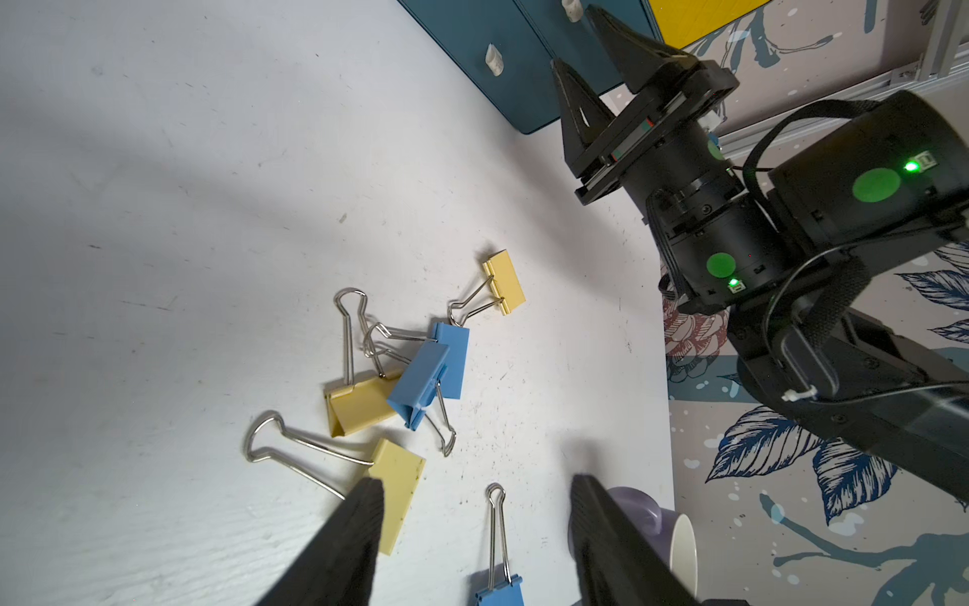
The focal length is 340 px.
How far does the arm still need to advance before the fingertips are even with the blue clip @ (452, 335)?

0.158 metres

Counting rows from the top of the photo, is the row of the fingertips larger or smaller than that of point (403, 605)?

Smaller

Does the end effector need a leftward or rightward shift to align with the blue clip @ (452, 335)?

Left

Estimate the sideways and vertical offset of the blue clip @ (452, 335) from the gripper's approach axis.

Left by 0.020 metres / down by 0.055 metres

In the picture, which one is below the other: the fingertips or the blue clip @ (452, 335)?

The fingertips

